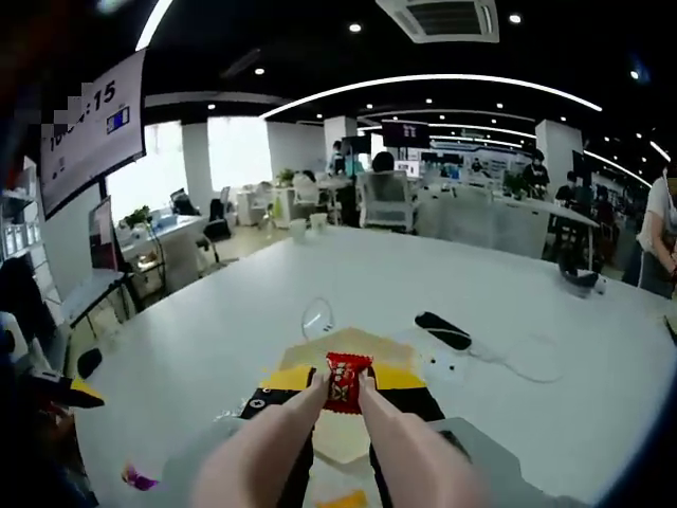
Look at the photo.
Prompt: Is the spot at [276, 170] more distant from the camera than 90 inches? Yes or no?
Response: yes

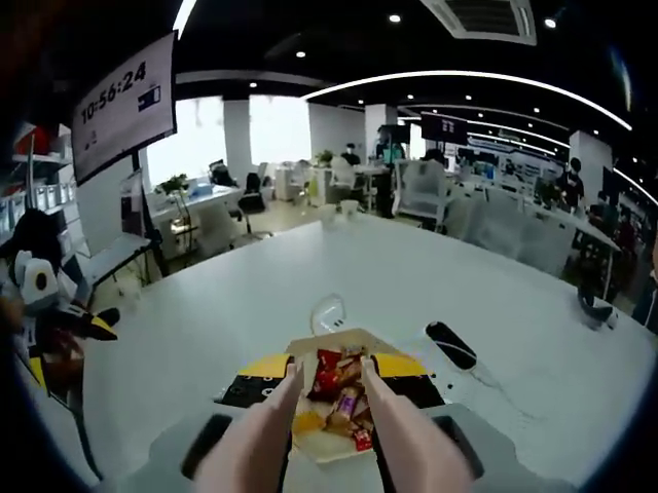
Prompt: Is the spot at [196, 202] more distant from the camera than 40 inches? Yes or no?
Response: yes

